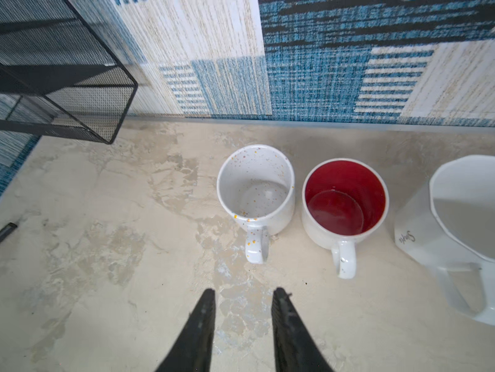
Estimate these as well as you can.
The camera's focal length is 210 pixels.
Input: If the speckled mug at pixel (255, 187)'s image x-coordinate (increasing rightward) were mistakenly reported using the red-lined mug at pixel (346, 200)'s, would the value be too small or too large?
Output: Too large.
Input: Which of the red-lined mug at pixel (346, 200) or the speckled mug at pixel (255, 187) could be slid left, as the camera sees it, without getting any closer to the other?
Output: The speckled mug.
